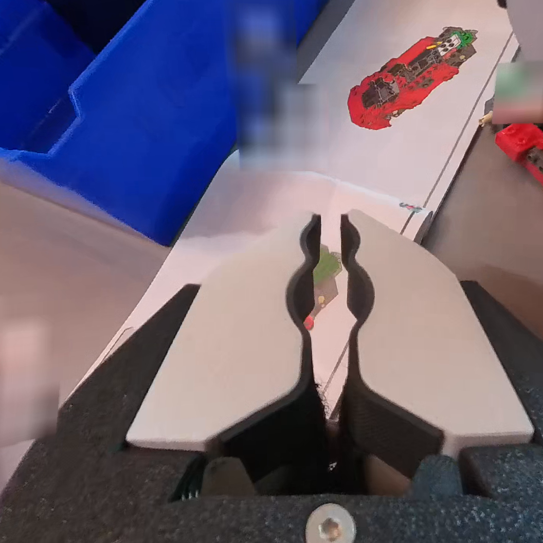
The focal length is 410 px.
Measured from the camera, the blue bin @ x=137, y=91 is 19.7 cm away.
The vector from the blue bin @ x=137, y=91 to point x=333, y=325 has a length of 14.1 cm.
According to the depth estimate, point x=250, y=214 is 23.6 cm from the camera.
